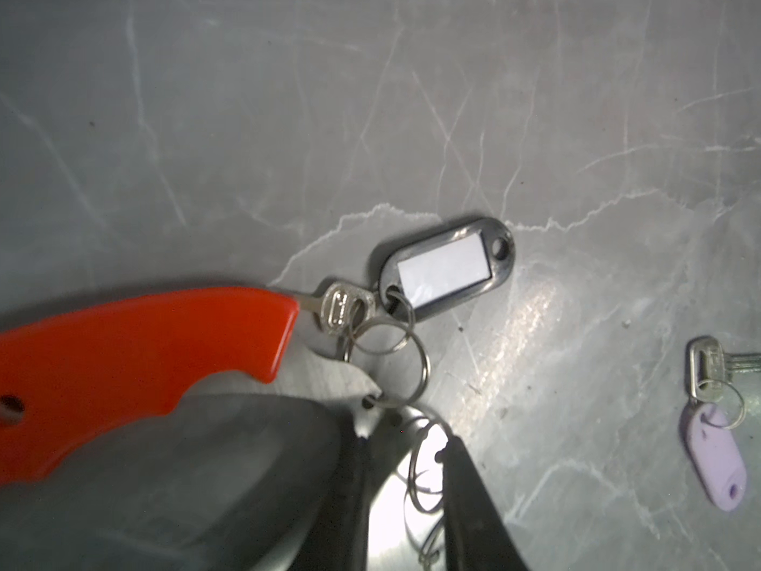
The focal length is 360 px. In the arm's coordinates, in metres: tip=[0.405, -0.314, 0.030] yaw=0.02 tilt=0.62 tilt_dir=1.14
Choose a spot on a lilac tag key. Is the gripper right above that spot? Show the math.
Lilac tag key: at (716, 457)
Going straight down, the gripper lands at: (391, 438)
Error right in the image ≈ 0.142 m
Error up in the image ≈ -0.026 m
Image right, in the arm's axes = (cos(yaw), sin(yaw)) = (cos(0.02), sin(0.02)) = (1.000, 0.020)
Image up, in the arm's axes = (-sin(yaw), cos(yaw)) = (-0.020, 1.000)
Move = error right × image right + error up × image up = 0.142 × (1.000, 0.020) + (-0.026) × (-0.020, 1.000) = (0.143, -0.023) m
Target = tip + move = (0.405, -0.314) + (0.143, -0.023) = (0.548, -0.337) m
Length of the move = √(0.143² + (-0.023)²) = 0.145 m
Lined up (within 0.02 m)? 0.145 ≥ 0.02, so no
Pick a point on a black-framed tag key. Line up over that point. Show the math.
Black-framed tag key: at (445, 269)
Going straight down, the gripper lands at: (391, 438)
Error right in the image ≈ 0.016 m
Error up in the image ≈ 0.047 m
Image right, in the arm's axes = (cos(yaw), sin(yaw)) = (cos(0.02), sin(0.02)) = (1.000, 0.020)
Image up, in the arm's axes = (-sin(yaw), cos(yaw)) = (-0.020, 1.000)
Move = error right × image right + error up × image up = 0.016 × (1.000, 0.020) + 0.047 × (-0.020, 1.000) = (0.015, 0.047) m
Target = tip + move = (0.405, -0.314) + (0.015, 0.047) = (0.420, -0.267) m
Length of the move = √(0.015² + 0.047²) = 0.049 m
Lined up before moving (within 0.02 m)? 0.049 ≥ 0.02, so no
